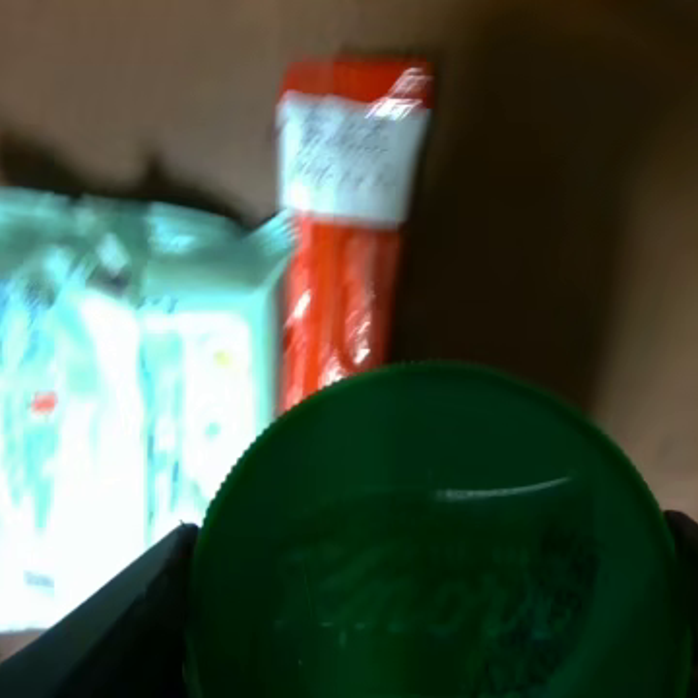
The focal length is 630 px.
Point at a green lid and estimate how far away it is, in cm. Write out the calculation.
Position in the image: (437, 561)
Edge pixels: (202, 531), (667, 531)
Apparent span = 667 - 202 = 465 px
True span ≈ 5.8 cm
Depth = focal length · true span / apparent span = 630 · 5.8 / 465 = 7.9 cm
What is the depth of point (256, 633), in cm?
7.4
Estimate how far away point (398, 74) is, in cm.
13.7
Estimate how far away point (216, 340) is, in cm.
14.3
